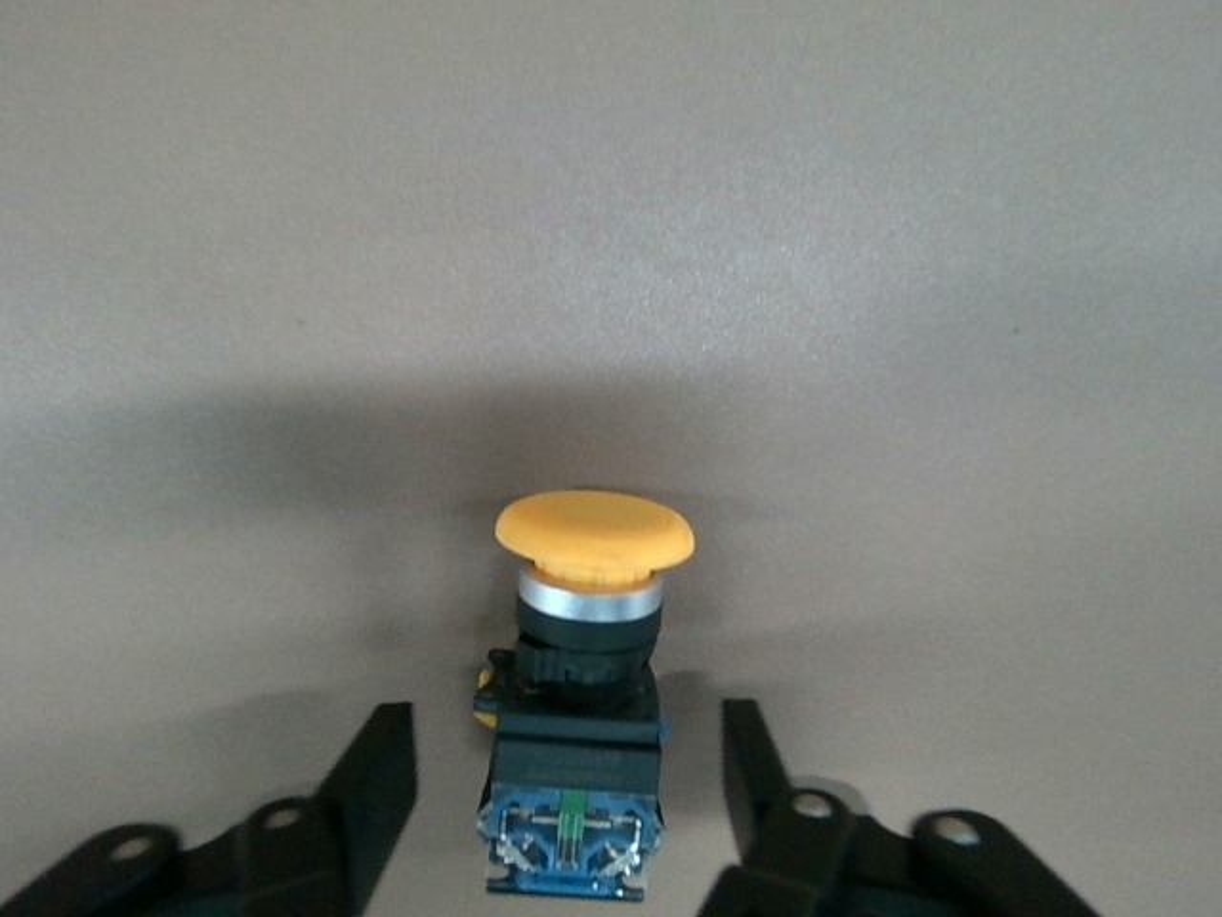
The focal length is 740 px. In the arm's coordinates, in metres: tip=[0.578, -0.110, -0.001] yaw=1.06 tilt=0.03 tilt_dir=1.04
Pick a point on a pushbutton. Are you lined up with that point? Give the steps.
Pushbutton: pixel (583, 715)
Where the gripper would land: (566, 730)
Offset right in the picture ≈ 0.004 m
Offset up in the picture ≈ 0.013 m
Picture right, in the arm's axes = (cos(yaw), sin(yaw)) = (cos(1.06), sin(1.06)) = (0.489, 0.872)
Picture up, in the arm's axes = (-sin(yaw), cos(yaw)) = (-0.872, 0.489)
Move = offset right × picture right + offset up × picture up = 0.004 × (0.489, 0.872) + 0.013 × (-0.872, 0.489) = (-0.009, 0.010) m
Target = tip + move = (0.578, -0.110) + (-0.009, 0.010) = (0.569, -0.100) m
Distance to move = √((-0.009)² + 0.010²) = 0.013 m
Lined up (within 0.02 m)? 0.013 < 0.02, so yes
